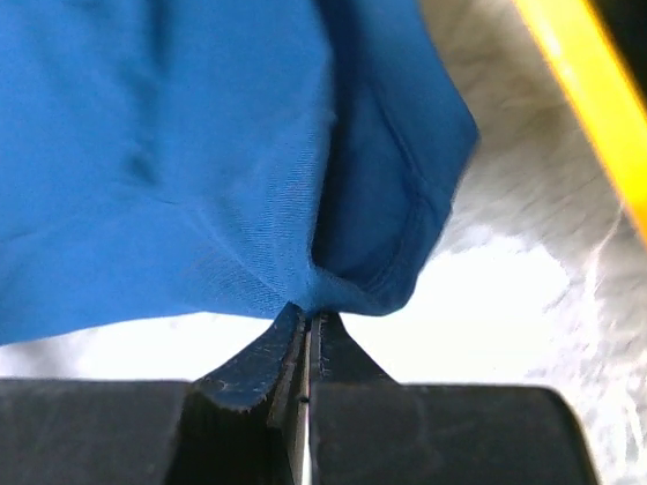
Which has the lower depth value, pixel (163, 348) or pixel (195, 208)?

pixel (195, 208)

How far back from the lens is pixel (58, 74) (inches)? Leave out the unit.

13.1

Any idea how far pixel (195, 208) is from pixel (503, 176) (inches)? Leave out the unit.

6.9

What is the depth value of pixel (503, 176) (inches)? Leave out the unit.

7.2

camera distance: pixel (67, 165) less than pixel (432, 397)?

no

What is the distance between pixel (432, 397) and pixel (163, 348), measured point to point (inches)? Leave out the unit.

14.5

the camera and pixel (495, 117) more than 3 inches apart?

yes

